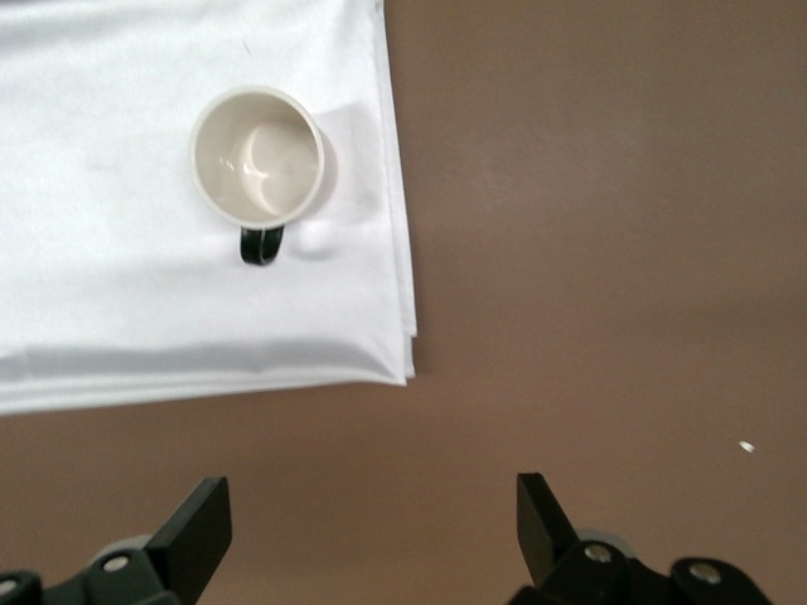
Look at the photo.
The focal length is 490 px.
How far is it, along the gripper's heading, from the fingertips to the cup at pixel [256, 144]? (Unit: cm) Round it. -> 27
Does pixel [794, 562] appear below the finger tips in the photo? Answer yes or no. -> Yes
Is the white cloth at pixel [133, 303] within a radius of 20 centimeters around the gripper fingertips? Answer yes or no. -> No
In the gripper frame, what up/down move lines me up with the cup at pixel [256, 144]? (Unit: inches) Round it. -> up: 7
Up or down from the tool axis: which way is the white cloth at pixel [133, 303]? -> up
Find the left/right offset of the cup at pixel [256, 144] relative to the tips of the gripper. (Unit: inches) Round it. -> left: 5
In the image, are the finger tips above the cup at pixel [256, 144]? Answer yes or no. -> No
